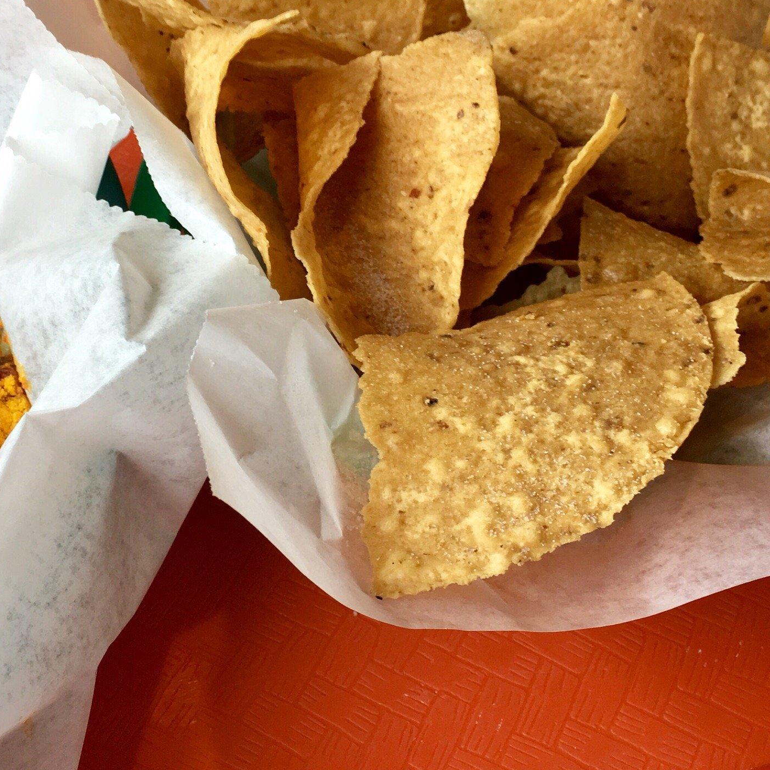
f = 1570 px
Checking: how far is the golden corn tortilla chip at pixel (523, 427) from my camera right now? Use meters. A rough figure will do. Roughly 0.32 meters.
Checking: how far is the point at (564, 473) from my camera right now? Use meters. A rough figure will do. Roughly 0.31 meters.
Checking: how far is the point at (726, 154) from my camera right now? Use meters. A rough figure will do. Roughly 0.35 meters.
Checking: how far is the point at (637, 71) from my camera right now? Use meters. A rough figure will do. Roughly 0.36 meters.
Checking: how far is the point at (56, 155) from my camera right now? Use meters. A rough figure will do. Roughly 0.34 meters.
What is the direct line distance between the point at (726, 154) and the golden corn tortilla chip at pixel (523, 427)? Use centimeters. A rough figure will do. Roughly 9 centimeters.
